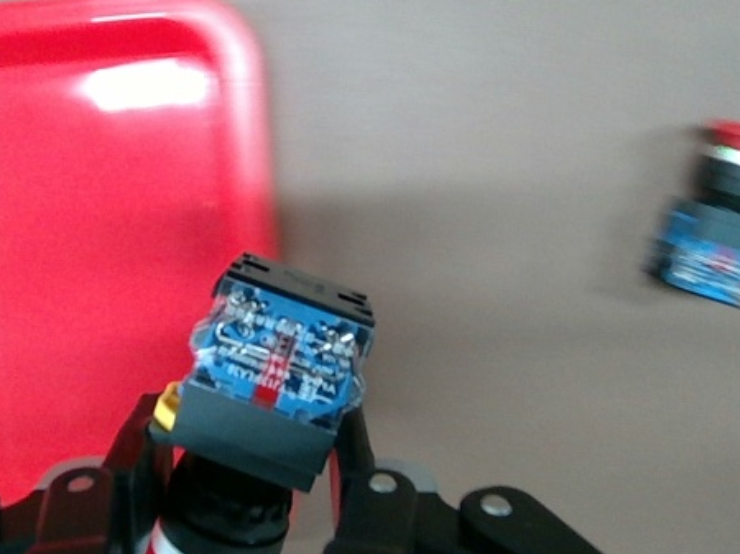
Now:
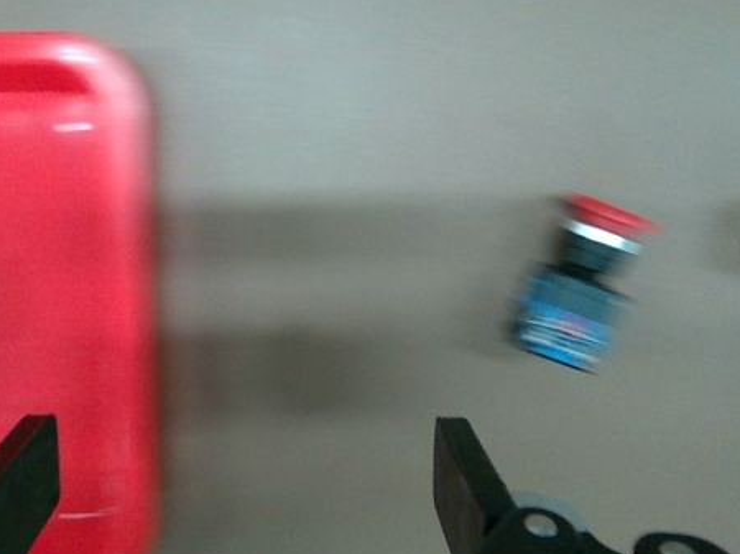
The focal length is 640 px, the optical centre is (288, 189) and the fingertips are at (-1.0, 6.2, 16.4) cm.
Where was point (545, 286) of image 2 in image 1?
[690, 221]
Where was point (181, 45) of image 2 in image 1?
out of view
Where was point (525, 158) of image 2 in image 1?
[658, 88]
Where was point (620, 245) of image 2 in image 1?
out of view
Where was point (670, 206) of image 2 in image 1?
out of view
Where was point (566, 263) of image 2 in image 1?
[714, 193]
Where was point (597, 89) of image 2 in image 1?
[732, 8]
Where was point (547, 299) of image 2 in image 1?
[694, 233]
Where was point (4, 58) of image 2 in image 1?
[99, 20]
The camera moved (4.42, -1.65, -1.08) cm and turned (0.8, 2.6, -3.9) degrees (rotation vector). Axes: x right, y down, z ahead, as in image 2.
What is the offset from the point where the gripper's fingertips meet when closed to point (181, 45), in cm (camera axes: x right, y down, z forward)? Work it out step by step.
Same point in image 1: out of view, so can't triangulate
Depth ~ 30.6 cm
Right of the camera = (x - centre x) * depth / focal length = (181 - 288) * 30.6 / 640 = -5.1 cm
Down from the camera = (y - centre y) * depth / focal length = (45 - 189) * 30.6 / 640 = -6.9 cm
From the fingertips = (right, down, depth) - fingertips = (-5.1, -6.9, 30.6) - (-1.0, 6.2, 16.4) = (-4.1, -13.1, 14.2) cm
If I closed now, would that point be between the fingertips? no
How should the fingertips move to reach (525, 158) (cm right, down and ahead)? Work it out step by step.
Same point in image 1: (658, 88)
Lens distortion: small
Without the rotation = (658, 88) rotated by (-0.8, -2.6, 3.9) degrees = (625, 123)
Disparity in x = 625 - 525 = 100 px
Pixels from centre = 625 - 288 = 337 px
Depth = (focal length * move right - pixels from centre * move ahead) / disparity = (640 * 4.42 - 337 * (-1.08)) / 100 = (2828.8 - (-363.96)) / 100 = 3192.76 / 100 = 31.9 cm
Right of the camera = (x - centre x) * depth / focal length = (525 - 288) * 31.9 / 640 = 11.8 cm
Down from the camera = (y - centre y) * depth / focal length = (158 - 189) * 31.9 / 640 = -1.5 cm
From the fingertips = (right, down, depth) - fingertips = (11.8, -1.5, 31.9) - (-1.0, 6.2, 16.4) = (12.8, -7.7, 15.5) cm
If I closed now, would that point be between the fingertips? no
